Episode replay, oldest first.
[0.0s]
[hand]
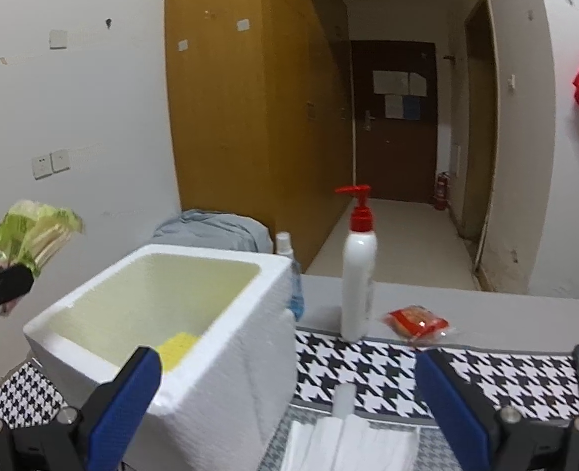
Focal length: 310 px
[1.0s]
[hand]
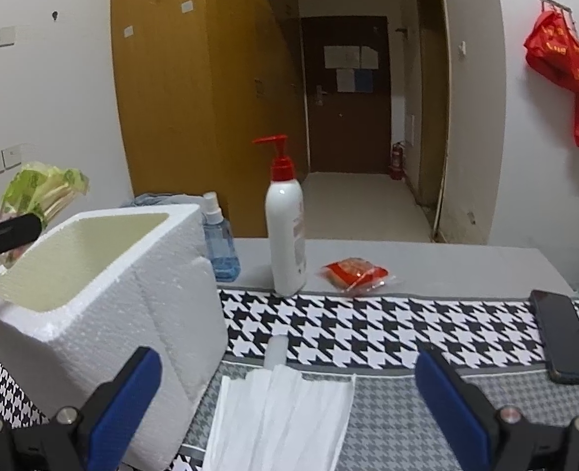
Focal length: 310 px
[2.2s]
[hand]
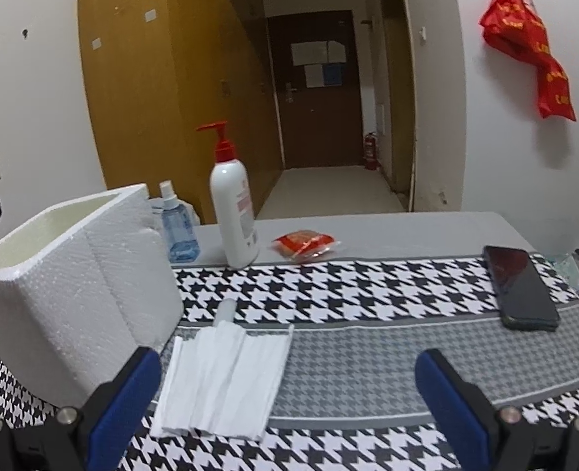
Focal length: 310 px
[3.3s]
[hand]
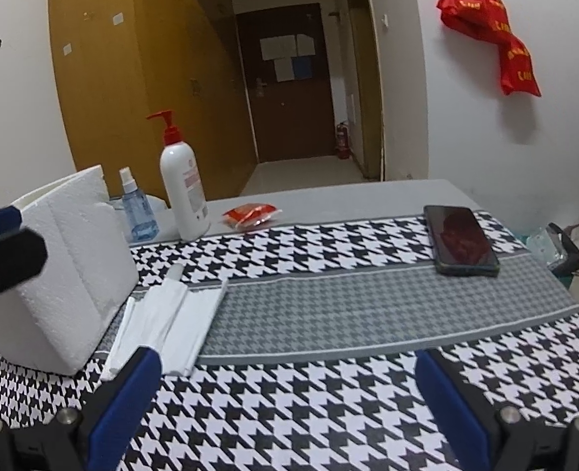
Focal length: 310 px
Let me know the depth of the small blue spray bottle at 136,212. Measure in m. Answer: 0.467 metres
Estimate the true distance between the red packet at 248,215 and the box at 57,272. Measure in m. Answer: 0.278 metres
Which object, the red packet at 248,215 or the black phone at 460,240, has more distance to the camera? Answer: the red packet
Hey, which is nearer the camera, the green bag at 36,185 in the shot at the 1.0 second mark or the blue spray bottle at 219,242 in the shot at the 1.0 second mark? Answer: the green bag
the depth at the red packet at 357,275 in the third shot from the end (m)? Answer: 0.387 metres
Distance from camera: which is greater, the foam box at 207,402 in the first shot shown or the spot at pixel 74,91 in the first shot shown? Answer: the spot at pixel 74,91 in the first shot shown
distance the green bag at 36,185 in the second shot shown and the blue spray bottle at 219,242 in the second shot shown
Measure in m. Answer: 0.280 metres
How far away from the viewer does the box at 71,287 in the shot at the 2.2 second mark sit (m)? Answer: 0.174 metres
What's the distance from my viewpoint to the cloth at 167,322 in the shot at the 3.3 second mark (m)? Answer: 0.271 metres
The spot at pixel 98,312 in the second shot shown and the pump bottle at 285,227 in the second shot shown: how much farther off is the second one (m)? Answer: 0.217 metres
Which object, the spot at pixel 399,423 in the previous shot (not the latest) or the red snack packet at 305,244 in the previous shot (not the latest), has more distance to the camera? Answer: the red snack packet at 305,244 in the previous shot (not the latest)
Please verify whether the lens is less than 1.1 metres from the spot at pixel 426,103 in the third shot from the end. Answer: no
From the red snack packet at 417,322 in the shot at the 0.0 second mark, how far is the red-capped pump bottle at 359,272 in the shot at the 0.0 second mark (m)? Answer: 0.118 metres
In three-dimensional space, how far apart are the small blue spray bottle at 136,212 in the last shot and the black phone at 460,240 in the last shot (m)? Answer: 0.486 metres
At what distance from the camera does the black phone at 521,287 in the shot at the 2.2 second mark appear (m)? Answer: 0.286 metres
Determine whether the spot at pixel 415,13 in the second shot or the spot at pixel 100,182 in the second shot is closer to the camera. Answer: the spot at pixel 100,182 in the second shot
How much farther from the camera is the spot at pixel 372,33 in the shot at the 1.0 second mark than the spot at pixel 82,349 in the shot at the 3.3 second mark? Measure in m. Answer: 2.752 metres
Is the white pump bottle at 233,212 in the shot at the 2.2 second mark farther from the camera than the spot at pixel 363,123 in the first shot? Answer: no
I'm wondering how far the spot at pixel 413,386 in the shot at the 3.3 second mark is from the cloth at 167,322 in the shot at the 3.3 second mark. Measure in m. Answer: 0.228 metres
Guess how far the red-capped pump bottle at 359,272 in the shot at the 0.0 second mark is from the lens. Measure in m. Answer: 0.346 metres
